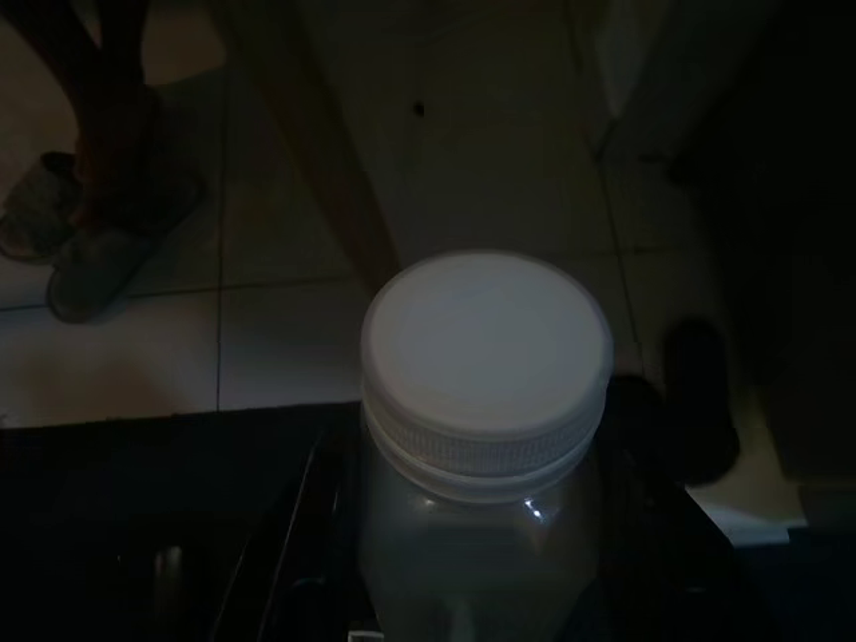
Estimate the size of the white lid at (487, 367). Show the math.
Real span ≈ 3.7 cm
Edge pixels: (487, 252), (487, 500)
Span in pixels = 500 - 252 = 248 px
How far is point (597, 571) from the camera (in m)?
0.08
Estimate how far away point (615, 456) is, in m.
0.08
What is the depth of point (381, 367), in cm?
7.0
